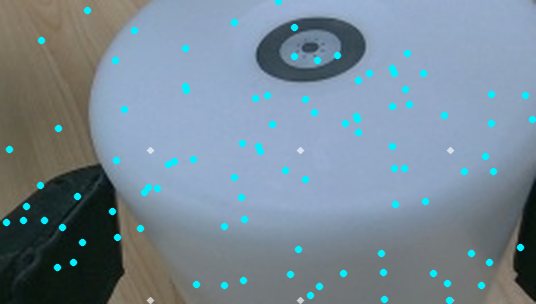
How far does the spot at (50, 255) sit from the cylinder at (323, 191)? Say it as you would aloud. four centimetres
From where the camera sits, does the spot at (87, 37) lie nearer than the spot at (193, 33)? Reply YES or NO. NO
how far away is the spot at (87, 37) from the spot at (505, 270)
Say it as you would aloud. twenty-eight centimetres
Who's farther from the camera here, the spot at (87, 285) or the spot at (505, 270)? the spot at (505, 270)
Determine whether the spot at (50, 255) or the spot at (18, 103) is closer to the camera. the spot at (50, 255)
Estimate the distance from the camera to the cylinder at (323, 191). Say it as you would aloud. six centimetres
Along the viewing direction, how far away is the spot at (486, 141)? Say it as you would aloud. six centimetres
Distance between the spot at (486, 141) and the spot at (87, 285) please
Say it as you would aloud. six centimetres
